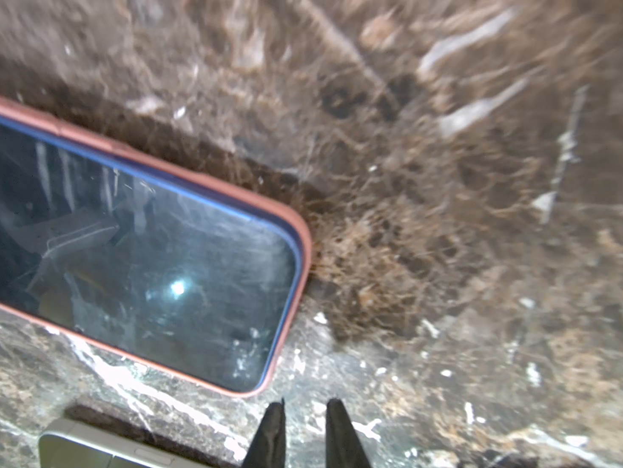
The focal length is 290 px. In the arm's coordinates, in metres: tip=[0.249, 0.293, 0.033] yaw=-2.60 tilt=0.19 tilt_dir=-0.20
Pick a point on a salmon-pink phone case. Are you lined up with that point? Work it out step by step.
Salmon-pink phone case: at (15, 118)
Where the gripper would land: (310, 368)
Offset right in the picture: about -0.081 m
Offset up in the picture: about 0.086 m
Picture right, in the arm's axes = (cos(yaw), sin(yaw)) = (cos(-2.60), sin(-2.60)) = (-0.857, -0.516)
Picture up, in the arm's axes = (-sin(yaw), cos(yaw)) = (0.516, -0.857)
Move = offset right * picture right + offset up * picture up = -0.081 * (-0.857, -0.516) + 0.086 * (0.516, -0.857) = (0.114, -0.032) m
Goal = tip + move = (0.249, 0.293) + (0.114, -0.032) = (0.363, 0.261) m
Distance to move = sqrt(0.114^2 + (-0.032)^2) = 0.118 m
Lined up (within 0.02 m)? 0.118 >= 0.02, so no
